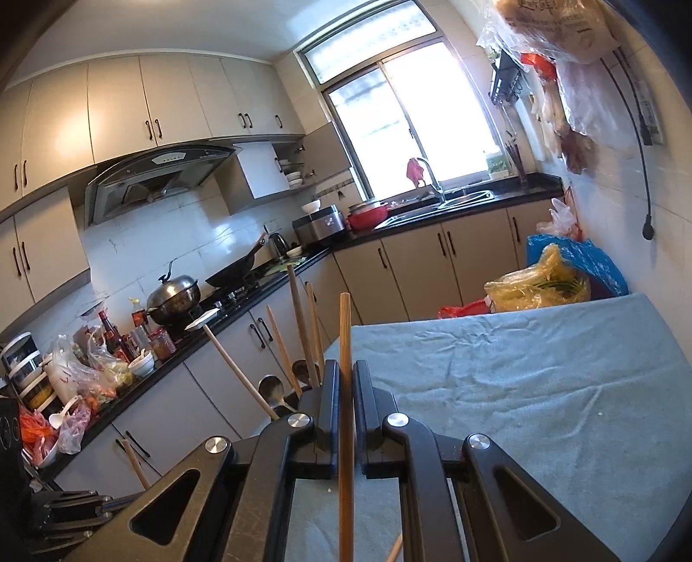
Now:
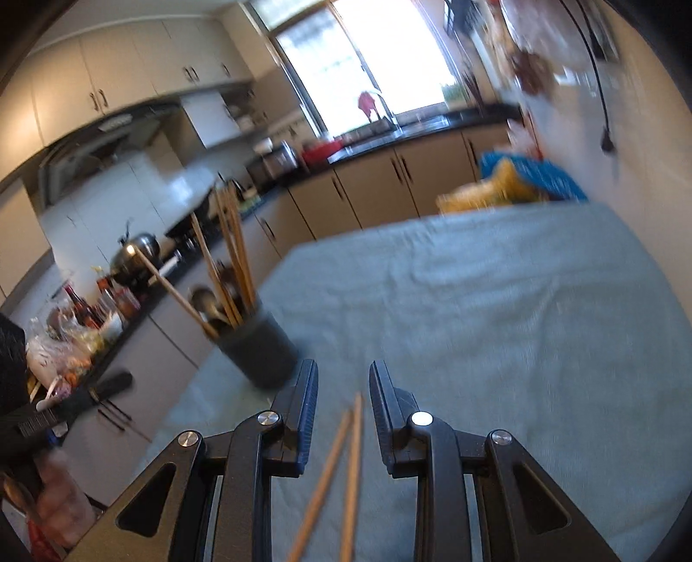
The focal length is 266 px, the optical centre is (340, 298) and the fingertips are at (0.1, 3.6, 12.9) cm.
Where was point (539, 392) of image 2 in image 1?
[576, 490]
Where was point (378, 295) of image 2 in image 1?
[439, 394]
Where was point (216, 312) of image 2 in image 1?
[283, 402]
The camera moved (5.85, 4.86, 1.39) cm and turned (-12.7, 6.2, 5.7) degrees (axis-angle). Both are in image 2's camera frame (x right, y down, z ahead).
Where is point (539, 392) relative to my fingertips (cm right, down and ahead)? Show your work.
Match in image 1: (576, 490)
Lens distortion: too large to triangulate
Depth by eye: about 16.4 cm
Right of the camera: about 16.4 cm
Down from the camera: about 7.8 cm
Offset = (right, down, depth) - fingertips = (16.4, 7.8, 16.4) - (0.1, 3.6, 12.9) = (16.3, 4.2, 3.5) cm
If I closed now, would that point be between the fingertips? no
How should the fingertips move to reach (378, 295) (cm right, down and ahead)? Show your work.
Match in image 1: (439, 394)
Lens distortion: too large to triangulate
Depth by eye: about 35.9 cm
Right of the camera = (x - centre x) * depth / focal length = (378 - 340) * 35.9 / 266 = 5.1 cm
Down from the camera = (y - centre y) * depth / focal length = (295 - 298) * 35.9 / 266 = -0.4 cm
Offset = (right, down, depth) - fingertips = (5.1, -0.4, 35.9) - (0.1, 3.6, 12.9) = (5.0, -4.0, 23.0) cm
If I closed now, would that point be between the fingertips? no
